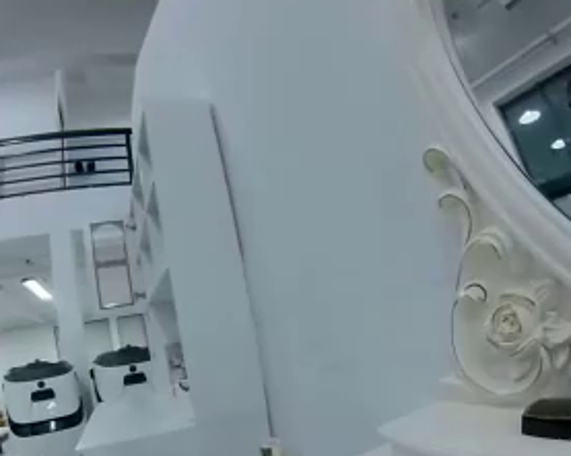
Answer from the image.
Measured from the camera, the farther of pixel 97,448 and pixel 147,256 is pixel 147,256.
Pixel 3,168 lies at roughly 2.70 meters from the camera.
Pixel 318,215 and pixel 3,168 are 3.77 meters apart.
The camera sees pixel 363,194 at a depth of 0.60 meters.
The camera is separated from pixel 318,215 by 0.70 meters.
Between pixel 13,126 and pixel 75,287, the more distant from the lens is pixel 13,126.
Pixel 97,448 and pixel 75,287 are 2.34 meters apart.
